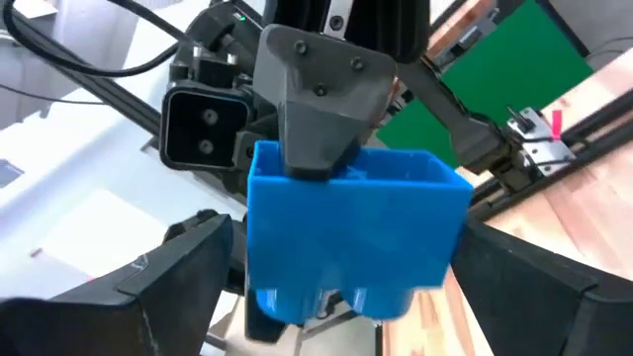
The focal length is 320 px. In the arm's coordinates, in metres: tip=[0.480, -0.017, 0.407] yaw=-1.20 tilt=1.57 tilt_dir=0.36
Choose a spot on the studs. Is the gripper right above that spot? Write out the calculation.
Studs: at (292, 305)
Where the gripper would land: (346, 229)
Error right in the picture ~ -0.026 m
Error up in the picture ~ -0.015 m
Picture right, in the arm's axes = (cos(yaw), sin(yaw)) = (cos(-1.20), sin(-1.20)) = (0.362, -0.932)
Picture up, in the arm's axes = (-sin(yaw), cos(yaw)) = (0.932, 0.362)
Move = error right * picture right + error up * picture up = -0.026 * (0.362, -0.932) + (-0.015) * (0.932, 0.362) = (-0.023, 0.019) m
Target = tip + move = (0.480, -0.017) + (-0.023, 0.019) = (0.457, 0.002) m
Distance to move = sqrt((-0.023)**2 + 0.019**2) = 0.030 m
Lined up (within 0.02 m)? 0.030 >= 0.02, so no
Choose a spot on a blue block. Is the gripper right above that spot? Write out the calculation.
Blue block: at (357, 232)
Where the gripper would land: (346, 229)
Error right in the picture ~ 0.007 m
Error up in the picture ~ -0.016 m
Picture right, in the arm's axes = (cos(yaw), sin(yaw)) = (cos(-1.20), sin(-1.20)) = (0.362, -0.932)
Picture up, in the arm's axes = (-sin(yaw), cos(yaw)) = (0.932, 0.362)
Move = error right * picture right + error up * picture up = 0.007 * (0.362, -0.932) + (-0.016) * (0.932, 0.362) = (-0.012, -0.012) m
Target = tip + move = (0.480, -0.017) + (-0.012, -0.012) = (0.468, -0.029) m
Distance to move = sqrt((-0.012)**2 + (-0.012)**2) = 0.017 m
Lined up (within 0.02 m)? 0.017 < 0.02, so yes
